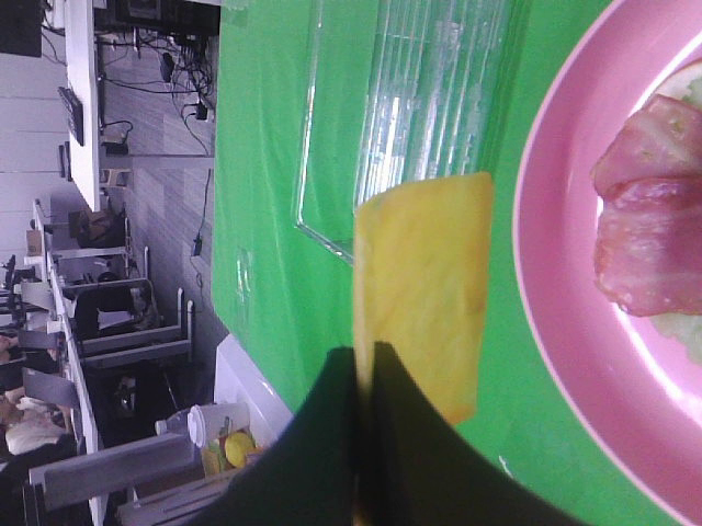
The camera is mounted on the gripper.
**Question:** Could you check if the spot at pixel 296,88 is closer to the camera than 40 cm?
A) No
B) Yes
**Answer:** A

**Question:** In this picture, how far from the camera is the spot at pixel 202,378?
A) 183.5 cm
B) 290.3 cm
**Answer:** B

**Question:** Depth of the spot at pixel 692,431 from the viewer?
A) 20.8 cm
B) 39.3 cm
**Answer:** A

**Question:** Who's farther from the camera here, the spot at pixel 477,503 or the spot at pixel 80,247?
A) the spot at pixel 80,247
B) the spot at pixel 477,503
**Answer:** A

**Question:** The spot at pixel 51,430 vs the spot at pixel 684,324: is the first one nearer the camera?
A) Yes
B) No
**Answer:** B

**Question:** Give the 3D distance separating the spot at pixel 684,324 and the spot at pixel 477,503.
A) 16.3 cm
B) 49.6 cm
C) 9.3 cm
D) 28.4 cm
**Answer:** A

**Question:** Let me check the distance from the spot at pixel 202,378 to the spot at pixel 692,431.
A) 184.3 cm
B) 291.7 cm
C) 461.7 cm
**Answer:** B

